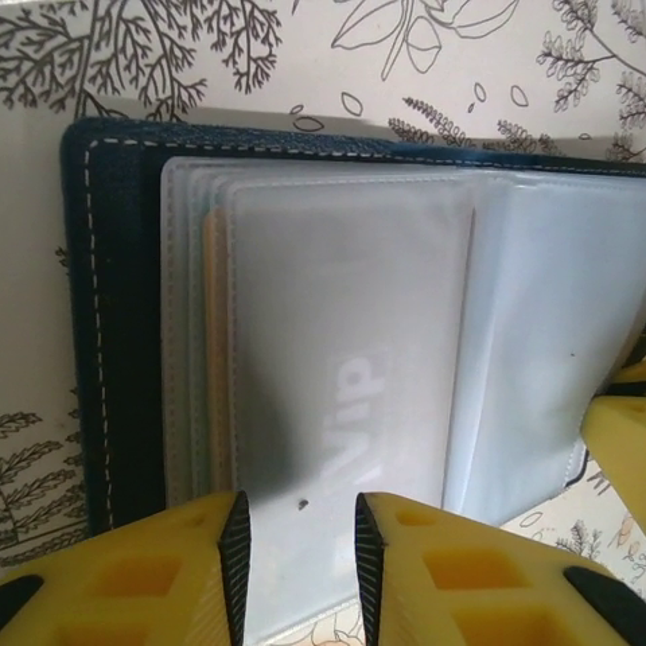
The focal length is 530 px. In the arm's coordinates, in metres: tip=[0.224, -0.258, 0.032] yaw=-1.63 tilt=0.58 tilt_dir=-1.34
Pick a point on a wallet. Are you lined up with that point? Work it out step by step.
Wallet: at (355, 338)
Where the gripper would land: (280, 494)
Gap right in the image ≈ 0.016 m
Gap up in the image ≈ 0.029 m
Image right, in the arm's axes = (cos(yaw), sin(yaw)) = (cos(-1.63), sin(-1.63)) = (-0.059, -0.998)
Image up, in the arm's axes = (-sin(yaw), cos(yaw)) = (0.998, -0.059)
Move = gap right · image right + gap up · image up = 0.016 · (-0.059, -0.998) + 0.029 · (0.998, -0.059) = (0.028, -0.018) m
Goal = tip + move = (0.224, -0.258) + (0.028, -0.018) = (0.252, -0.276) m
Length of the move = √(0.028² + (-0.018)²) = 0.033 m
Lined up (within 0.02 m)? 0.033 ≥ 0.02, so no
